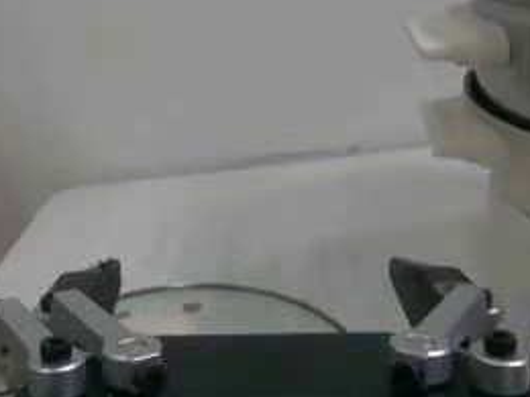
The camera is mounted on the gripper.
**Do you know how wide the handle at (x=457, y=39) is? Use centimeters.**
approx. 5.3 cm

